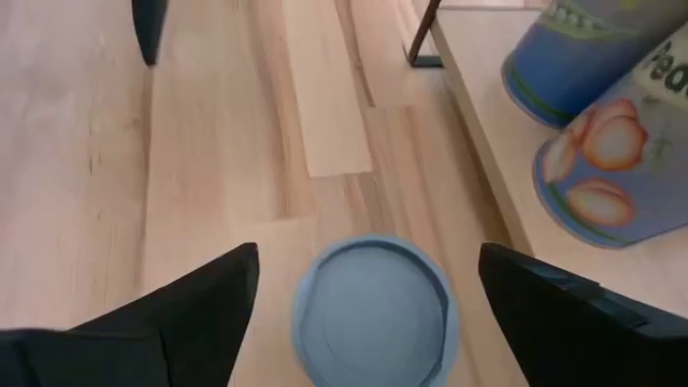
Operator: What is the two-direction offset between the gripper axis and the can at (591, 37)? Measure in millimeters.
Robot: 101 millimeters to the right and 68 millimeters up
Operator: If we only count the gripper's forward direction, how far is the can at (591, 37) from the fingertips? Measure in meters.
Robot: 0.074 meters
